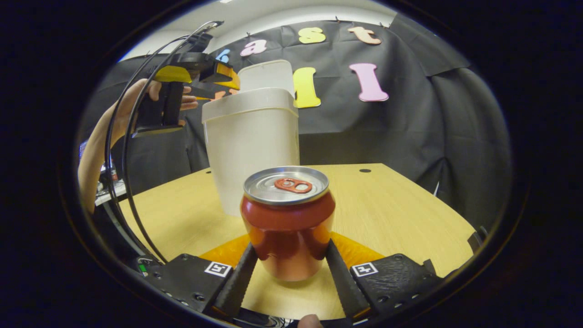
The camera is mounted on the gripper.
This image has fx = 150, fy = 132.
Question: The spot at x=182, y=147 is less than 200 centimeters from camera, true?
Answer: yes

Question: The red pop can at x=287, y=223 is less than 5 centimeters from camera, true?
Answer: no

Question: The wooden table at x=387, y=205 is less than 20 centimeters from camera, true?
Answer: no

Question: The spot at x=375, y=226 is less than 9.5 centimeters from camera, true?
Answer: no

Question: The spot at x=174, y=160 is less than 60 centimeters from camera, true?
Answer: no

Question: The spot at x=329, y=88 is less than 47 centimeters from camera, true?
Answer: no

